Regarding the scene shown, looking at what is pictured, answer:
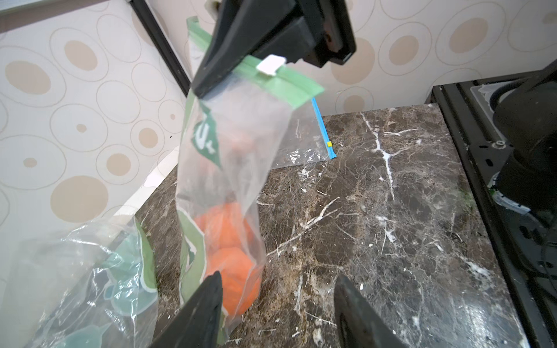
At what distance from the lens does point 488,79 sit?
42.9 cm

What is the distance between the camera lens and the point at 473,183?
292mm

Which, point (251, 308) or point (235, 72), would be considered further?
point (251, 308)

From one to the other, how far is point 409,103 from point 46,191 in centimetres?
87.8

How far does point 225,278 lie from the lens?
0.601 feet

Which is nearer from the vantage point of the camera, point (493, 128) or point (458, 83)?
point (493, 128)

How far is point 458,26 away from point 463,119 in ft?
0.600

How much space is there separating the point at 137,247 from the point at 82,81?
16.50 inches

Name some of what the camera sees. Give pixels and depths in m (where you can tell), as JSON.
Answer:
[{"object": "oranges", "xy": [229, 232]}, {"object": "flat blue-zipped bag", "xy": [323, 130], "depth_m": 0.478}, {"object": "green zip strip", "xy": [289, 87], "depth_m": 0.077}, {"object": "white slider", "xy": [270, 68], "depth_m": 0.087}]

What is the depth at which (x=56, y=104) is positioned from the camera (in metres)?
0.425

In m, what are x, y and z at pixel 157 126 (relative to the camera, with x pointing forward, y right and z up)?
(0.629, -0.381, 0.139)

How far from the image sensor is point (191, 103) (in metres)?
0.141

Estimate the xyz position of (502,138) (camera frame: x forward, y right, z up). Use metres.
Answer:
(0.320, 0.372, 0.053)

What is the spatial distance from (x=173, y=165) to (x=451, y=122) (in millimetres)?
741

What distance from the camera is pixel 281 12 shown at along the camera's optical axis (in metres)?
0.101

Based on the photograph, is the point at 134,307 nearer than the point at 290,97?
No

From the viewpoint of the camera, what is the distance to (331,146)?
0.440 m

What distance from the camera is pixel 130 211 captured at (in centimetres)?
54.4
